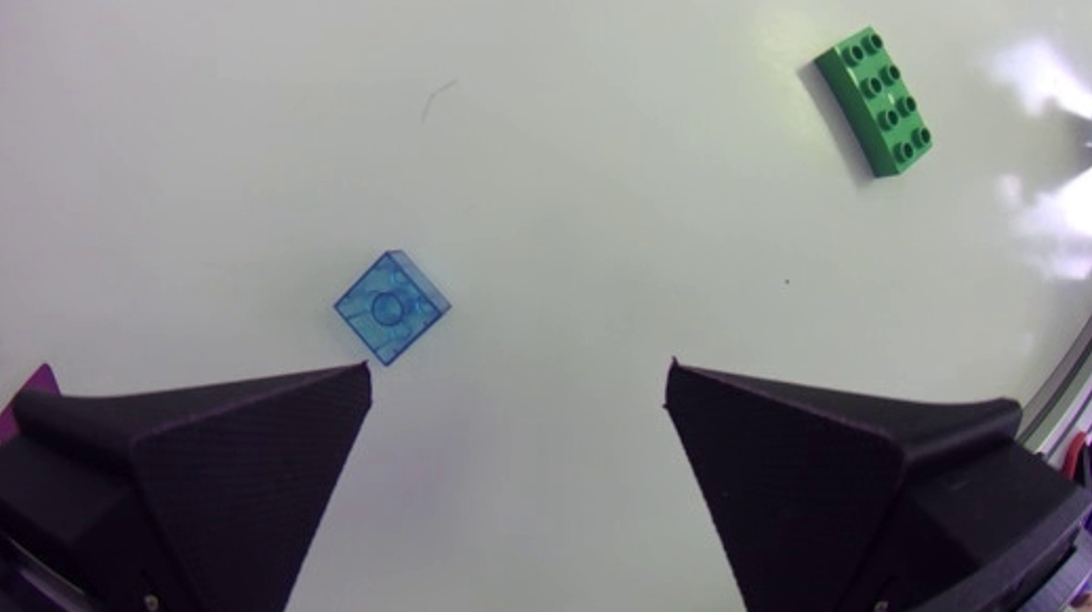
The true width of the small blue brick at (392,306) is 34 millimetres.
The distance between the camera and the small blue brick at (392,306) comes out to 171 millimetres.
The camera sees the green brick at (874,102) at a depth of 156 millimetres.
